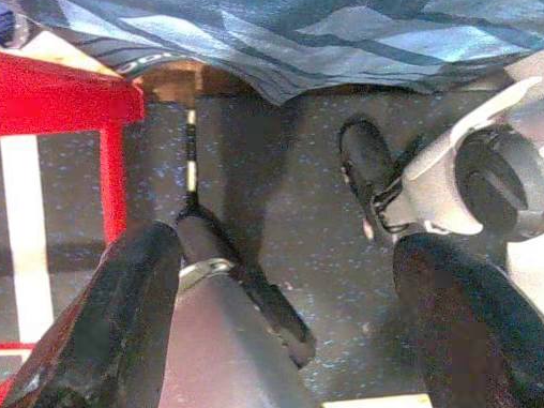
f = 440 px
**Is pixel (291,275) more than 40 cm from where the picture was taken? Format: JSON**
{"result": true}

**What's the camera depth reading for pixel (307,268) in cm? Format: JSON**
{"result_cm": 68.7}

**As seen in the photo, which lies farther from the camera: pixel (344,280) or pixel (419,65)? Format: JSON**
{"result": "pixel (344,280)"}

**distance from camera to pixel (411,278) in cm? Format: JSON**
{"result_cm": 9.7}

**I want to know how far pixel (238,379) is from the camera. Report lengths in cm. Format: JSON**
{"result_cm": 14.9}

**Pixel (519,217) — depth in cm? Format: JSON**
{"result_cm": 28.6}

